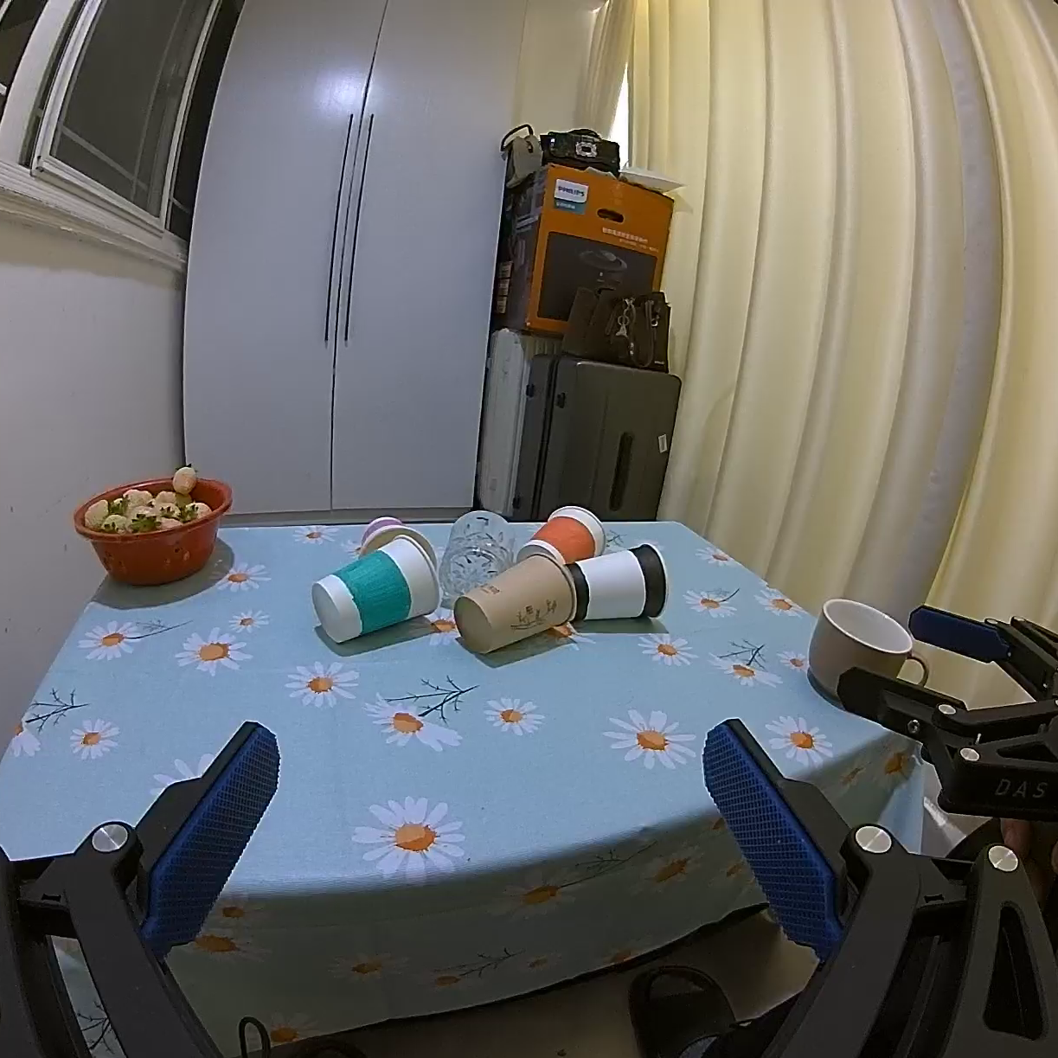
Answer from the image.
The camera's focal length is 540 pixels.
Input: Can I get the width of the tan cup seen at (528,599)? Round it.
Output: Around 0.06 m
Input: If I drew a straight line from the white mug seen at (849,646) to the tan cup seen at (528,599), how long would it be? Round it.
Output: Around 0.29 m
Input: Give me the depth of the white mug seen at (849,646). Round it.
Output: Around 0.39 m
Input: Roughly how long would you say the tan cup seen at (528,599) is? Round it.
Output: Around 0.10 m
